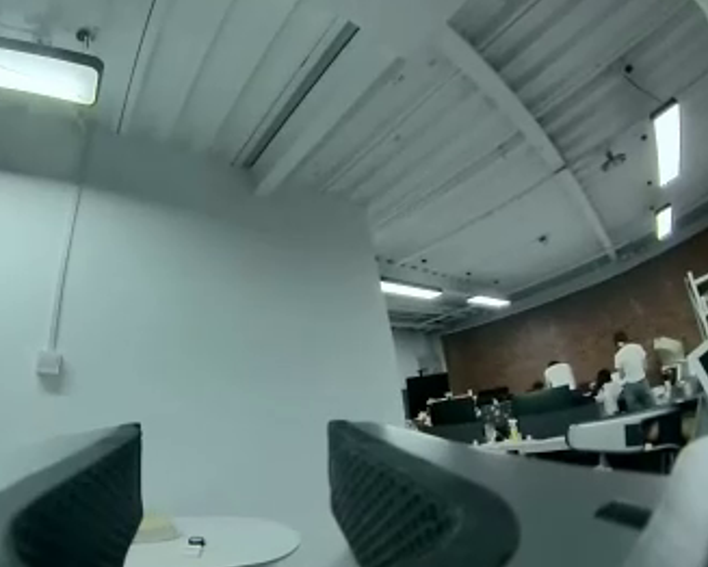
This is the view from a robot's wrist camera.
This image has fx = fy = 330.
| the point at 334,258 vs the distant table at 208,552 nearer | the distant table at 208,552 |
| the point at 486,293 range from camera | 5.7 meters |
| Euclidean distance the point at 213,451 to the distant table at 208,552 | 0.5 meters |
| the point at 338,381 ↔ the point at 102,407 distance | 1.2 meters |
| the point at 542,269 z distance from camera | 5.3 meters |
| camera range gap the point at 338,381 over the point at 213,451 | 0.6 meters |
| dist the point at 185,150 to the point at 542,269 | 5.5 meters |
